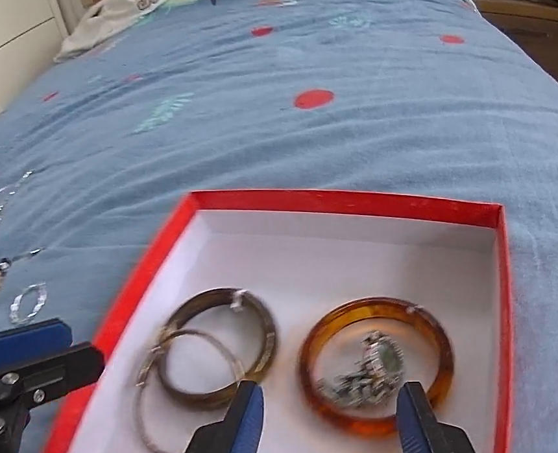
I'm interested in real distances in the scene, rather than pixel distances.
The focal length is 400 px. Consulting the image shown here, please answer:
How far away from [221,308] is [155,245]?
0.058 meters

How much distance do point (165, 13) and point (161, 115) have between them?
95.0 centimetres

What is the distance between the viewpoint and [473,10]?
82.3cm

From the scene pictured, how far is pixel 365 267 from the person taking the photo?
230mm

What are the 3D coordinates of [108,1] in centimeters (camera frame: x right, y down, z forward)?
(-69.6, -91.3, 130.9)

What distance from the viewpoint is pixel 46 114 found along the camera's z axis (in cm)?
68.7

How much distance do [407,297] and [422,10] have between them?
757mm

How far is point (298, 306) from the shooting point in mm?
223

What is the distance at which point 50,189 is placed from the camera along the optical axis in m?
0.415

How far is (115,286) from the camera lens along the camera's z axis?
271mm

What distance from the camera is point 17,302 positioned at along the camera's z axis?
288 millimetres

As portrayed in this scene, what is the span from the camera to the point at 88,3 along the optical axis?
5.534 feet

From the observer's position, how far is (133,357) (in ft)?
0.727

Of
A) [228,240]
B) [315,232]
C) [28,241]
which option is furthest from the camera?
[28,241]

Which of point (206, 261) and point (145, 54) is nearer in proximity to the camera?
point (206, 261)

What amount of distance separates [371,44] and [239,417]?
0.591 meters

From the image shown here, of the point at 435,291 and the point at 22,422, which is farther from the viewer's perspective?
the point at 435,291

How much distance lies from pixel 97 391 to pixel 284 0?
1049 millimetres

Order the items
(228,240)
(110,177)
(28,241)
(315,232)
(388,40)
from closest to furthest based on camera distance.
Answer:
(315,232) < (228,240) < (28,241) < (110,177) < (388,40)

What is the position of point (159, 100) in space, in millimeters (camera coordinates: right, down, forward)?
(-174, -185, 541)

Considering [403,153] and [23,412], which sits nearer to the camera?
[23,412]

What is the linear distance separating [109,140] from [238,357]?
0.378 metres

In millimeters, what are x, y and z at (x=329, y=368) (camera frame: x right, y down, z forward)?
(24, 69, 186)
